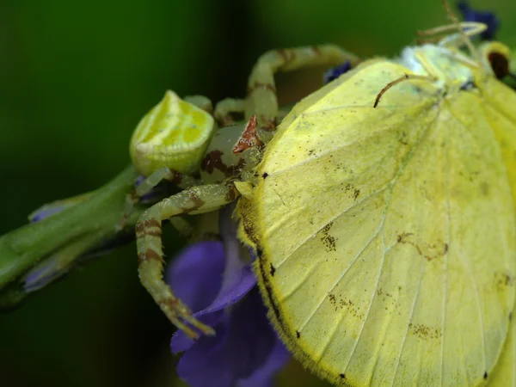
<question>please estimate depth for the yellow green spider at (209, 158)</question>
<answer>The yellow green spider at (209, 158) sits about 4.9 cm away.</answer>
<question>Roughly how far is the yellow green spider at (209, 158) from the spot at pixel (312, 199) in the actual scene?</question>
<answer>Best guess: 0.6 cm.</answer>
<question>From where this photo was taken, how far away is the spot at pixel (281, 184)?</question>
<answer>About 4.6 cm from the camera.</answer>
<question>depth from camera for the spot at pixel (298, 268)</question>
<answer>4.6 cm.</answer>
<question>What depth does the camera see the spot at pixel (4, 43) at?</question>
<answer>I'd estimate 6.4 cm.</answer>
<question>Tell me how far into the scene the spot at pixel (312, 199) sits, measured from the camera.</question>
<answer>Around 4.7 cm.</answer>
